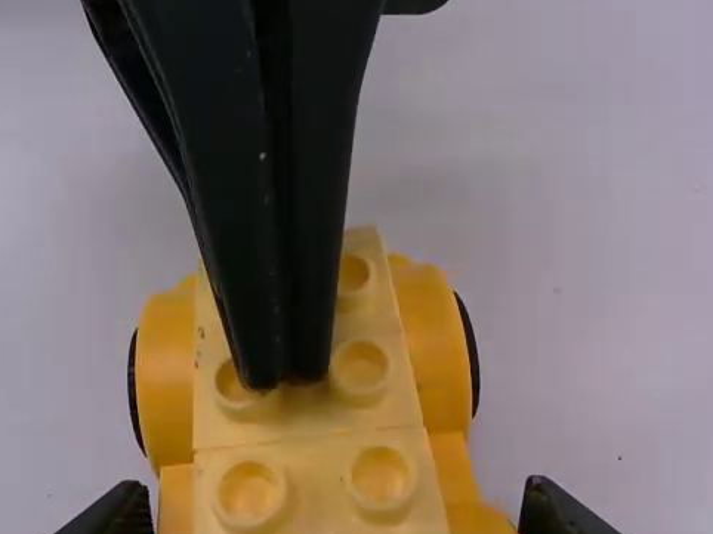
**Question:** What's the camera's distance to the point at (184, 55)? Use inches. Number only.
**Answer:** 2

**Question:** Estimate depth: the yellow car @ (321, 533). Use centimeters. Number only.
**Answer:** 7

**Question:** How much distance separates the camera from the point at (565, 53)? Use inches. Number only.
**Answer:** 8

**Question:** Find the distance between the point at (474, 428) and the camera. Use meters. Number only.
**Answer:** 0.12

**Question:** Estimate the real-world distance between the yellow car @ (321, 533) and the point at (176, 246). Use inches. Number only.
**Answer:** 4

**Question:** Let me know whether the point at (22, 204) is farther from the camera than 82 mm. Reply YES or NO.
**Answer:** YES

